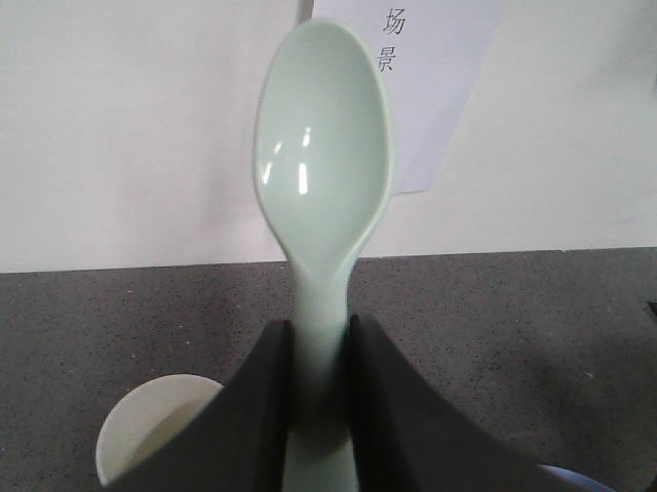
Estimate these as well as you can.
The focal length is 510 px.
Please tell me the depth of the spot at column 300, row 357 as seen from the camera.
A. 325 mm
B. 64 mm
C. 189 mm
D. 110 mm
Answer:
D. 110 mm
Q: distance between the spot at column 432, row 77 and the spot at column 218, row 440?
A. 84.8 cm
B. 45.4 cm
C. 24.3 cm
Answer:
B. 45.4 cm
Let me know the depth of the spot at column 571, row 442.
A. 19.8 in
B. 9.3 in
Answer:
A. 19.8 in
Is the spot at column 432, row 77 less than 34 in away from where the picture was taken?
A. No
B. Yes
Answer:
B. Yes
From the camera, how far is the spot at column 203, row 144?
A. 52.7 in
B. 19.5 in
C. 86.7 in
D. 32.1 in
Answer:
B. 19.5 in
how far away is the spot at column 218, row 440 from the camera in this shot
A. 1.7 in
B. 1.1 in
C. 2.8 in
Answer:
C. 2.8 in
